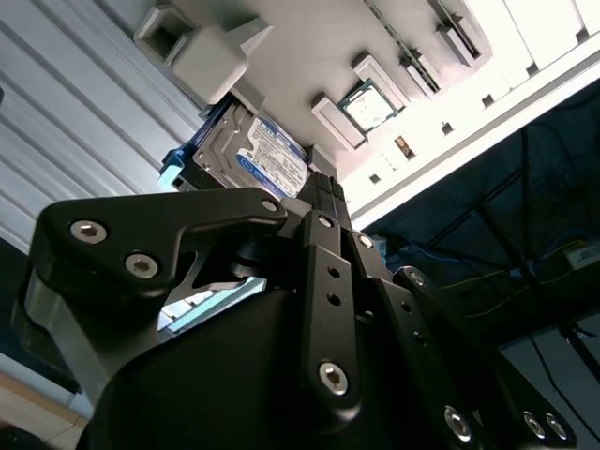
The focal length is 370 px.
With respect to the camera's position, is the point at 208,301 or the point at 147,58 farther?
the point at 208,301

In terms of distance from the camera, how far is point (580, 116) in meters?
1.12

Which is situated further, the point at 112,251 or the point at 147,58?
the point at 147,58

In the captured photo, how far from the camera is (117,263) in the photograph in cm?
7.0

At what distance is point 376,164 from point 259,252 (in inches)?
10.68

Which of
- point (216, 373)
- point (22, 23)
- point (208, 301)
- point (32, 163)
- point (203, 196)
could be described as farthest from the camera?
point (208, 301)

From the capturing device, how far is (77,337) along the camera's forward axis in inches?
2.70

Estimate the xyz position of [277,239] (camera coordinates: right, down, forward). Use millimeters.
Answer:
(-7, 5, 114)

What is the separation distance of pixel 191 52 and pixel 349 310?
0.500ft

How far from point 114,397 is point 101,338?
1.7 cm

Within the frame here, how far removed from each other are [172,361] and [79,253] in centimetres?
2.7

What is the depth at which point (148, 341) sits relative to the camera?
2.80 inches

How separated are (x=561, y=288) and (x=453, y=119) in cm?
148.3

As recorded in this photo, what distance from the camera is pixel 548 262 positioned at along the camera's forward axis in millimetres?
1404

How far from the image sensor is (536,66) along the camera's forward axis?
308 millimetres

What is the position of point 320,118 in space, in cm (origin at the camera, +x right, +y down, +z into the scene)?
(1.8, -9.0, 32.1)

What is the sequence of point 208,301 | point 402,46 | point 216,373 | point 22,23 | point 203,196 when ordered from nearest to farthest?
point 216,373 → point 203,196 → point 402,46 → point 22,23 → point 208,301

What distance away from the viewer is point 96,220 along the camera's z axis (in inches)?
3.03

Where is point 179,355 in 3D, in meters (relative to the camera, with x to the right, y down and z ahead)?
(-0.021, 0.023, 0.064)

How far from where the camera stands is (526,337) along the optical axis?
1.59 m

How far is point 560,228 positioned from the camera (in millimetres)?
1321

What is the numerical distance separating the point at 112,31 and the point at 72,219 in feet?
1.00

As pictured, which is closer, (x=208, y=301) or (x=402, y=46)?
(x=402, y=46)
